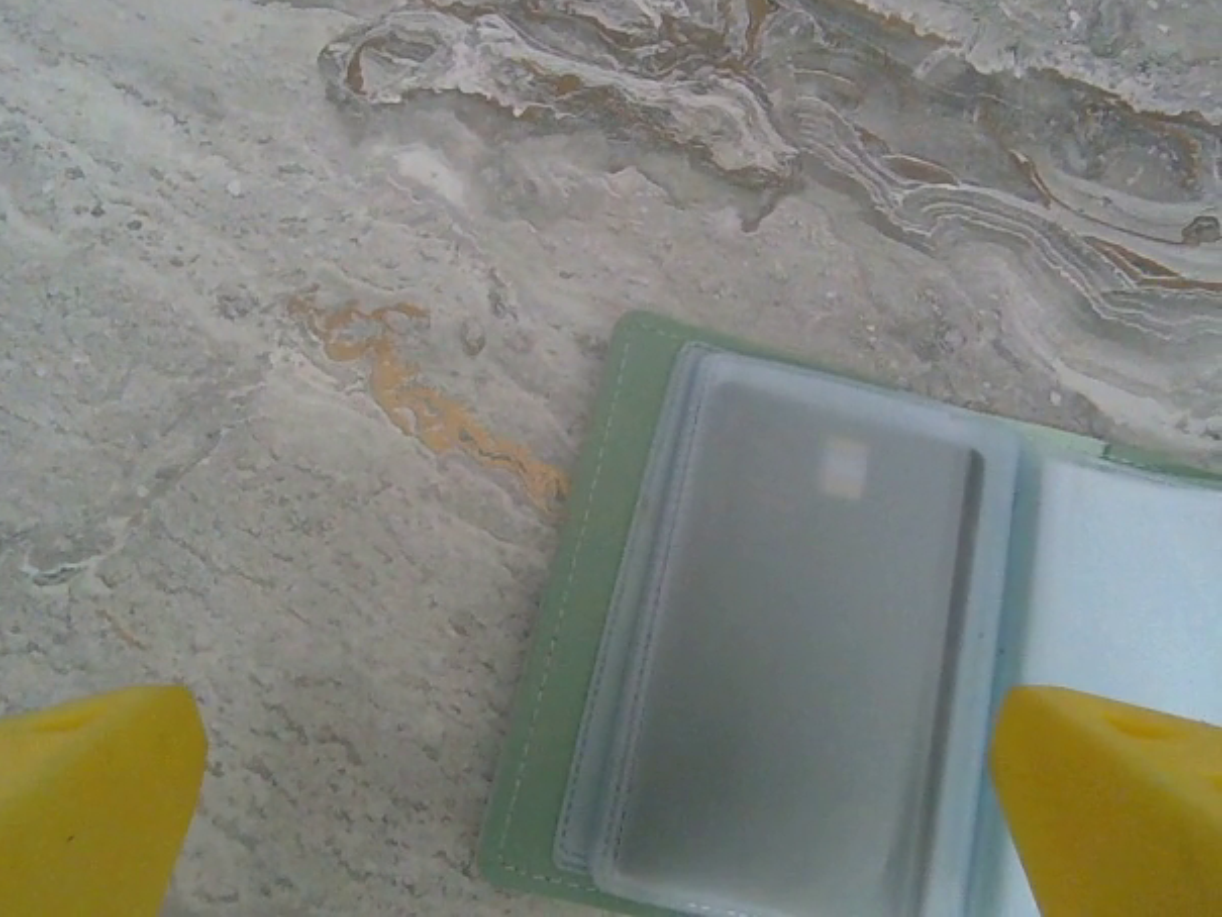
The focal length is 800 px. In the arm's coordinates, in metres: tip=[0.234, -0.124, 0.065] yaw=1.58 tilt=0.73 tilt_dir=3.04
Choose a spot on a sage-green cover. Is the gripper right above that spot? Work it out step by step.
Sage-green cover: pixel (570, 625)
Going straight down, the gripper lands at: (569, 705)
Gap right in the picture ≈ 0.000 m
Gap up in the picture ≈ 0.015 m
Picture right, in the arm's axes = (cos(yaw), sin(yaw)) = (cos(1.58), sin(1.58)) = (-0.009, 1.000)
Picture up, in the arm's axes = (-sin(yaw), cos(yaw)) = (-1.000, -0.009)
Move = gap right × picture right + gap up × picture up = 0.000 × (-0.009, 1.000) + 0.015 × (-1.000, -0.009) = (-0.015, 0.000) m
Target = tip + move = (0.234, -0.124) + (-0.015, 0.000) = (0.219, -0.124) m
Distance to move = √((-0.015)² + 0.000²) = 0.015 m
Lined up (within 0.02 m)? 0.015 < 0.02, so yes
